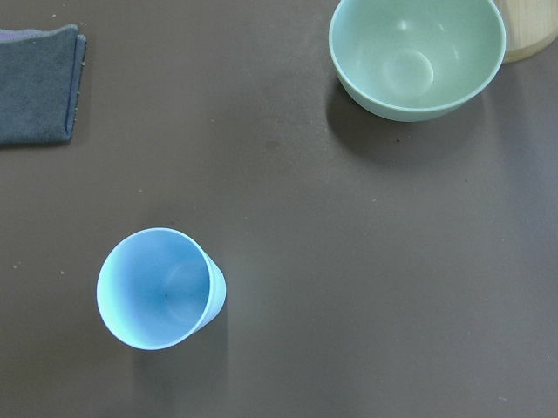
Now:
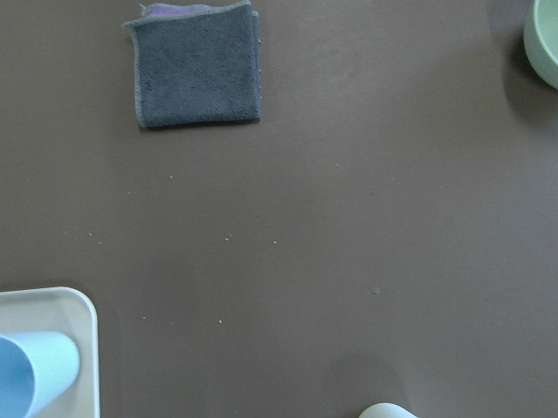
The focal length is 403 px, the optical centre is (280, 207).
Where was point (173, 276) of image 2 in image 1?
out of view
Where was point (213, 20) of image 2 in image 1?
[39, 43]
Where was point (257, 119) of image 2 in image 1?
[66, 141]
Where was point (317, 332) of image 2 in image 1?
[88, 375]
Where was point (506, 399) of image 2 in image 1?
out of view
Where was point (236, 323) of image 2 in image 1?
[6, 359]
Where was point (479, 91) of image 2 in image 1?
[298, 116]
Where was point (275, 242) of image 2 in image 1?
[61, 272]
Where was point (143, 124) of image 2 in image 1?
out of view
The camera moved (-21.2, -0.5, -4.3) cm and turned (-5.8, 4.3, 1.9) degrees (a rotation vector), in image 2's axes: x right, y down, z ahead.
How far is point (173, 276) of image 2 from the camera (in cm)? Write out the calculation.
Match in image 1: out of view, so can't triangulate
Depth by eye ~ 38.3 cm
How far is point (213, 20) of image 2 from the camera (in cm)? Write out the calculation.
Match in image 1: (39, 43)
Lens distortion: small
With the camera's turn undone = (39, 43) rotated by (5.8, -4.3, -1.9) degrees = (-24, -7)
Parallax in x = -24 - 213 = -237 px
Pixels from centre = -24 - 280 = -304 px
Depth = (focal length * move right - pixels from centre * move ahead) / parallax = (403 * (-21.2) - (-304) * (-4.3)) / (-237) = (-8543.6 - 1307.2) / (-237) = -9850.8 / (-237) = 41.6 cm
